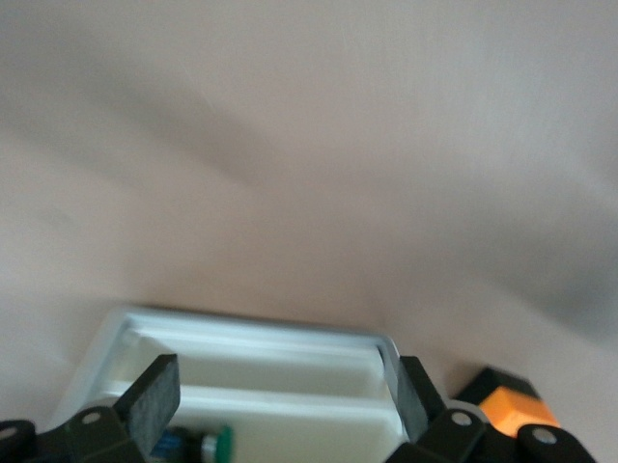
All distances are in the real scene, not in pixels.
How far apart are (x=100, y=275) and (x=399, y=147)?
0.300 m

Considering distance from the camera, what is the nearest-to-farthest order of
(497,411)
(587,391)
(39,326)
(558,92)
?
(558,92) → (39,326) → (497,411) → (587,391)

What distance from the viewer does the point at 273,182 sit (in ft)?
1.043

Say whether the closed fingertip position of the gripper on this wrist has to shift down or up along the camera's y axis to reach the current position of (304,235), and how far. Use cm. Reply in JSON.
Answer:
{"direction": "up", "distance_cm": 6.2}

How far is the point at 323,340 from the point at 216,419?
12.7 centimetres

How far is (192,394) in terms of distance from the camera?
313 millimetres

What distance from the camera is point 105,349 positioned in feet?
1.061

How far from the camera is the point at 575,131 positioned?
1.009 feet

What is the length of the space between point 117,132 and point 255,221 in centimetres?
13.0

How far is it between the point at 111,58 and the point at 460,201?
0.301 meters

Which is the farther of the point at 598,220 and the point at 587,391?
the point at 587,391

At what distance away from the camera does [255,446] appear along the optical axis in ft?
1.148

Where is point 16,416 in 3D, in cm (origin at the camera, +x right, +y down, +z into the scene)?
(-35.6, 21.8, 44.9)

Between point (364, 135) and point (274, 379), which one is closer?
point (364, 135)

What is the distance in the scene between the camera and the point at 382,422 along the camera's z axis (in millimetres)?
347

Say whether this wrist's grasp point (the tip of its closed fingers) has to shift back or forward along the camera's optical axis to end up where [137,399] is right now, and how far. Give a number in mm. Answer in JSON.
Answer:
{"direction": "back", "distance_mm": 47}

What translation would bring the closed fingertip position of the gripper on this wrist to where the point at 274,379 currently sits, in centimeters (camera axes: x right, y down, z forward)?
(-3.0, 9.4, 24.0)

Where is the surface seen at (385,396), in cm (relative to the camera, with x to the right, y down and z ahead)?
(7.4, 16.2, 37.4)

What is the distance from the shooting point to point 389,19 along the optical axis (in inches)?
10.29

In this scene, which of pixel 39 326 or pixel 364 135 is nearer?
pixel 364 135

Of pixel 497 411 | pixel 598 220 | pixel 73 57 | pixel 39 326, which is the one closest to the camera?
pixel 73 57

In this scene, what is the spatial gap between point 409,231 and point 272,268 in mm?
134

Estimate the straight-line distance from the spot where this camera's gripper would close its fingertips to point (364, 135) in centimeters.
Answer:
20.5

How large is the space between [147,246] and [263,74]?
18.6 centimetres

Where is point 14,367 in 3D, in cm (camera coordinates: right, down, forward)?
(-32.9, 14.6, 41.1)

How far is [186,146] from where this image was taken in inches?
11.78

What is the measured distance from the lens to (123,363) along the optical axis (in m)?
0.328
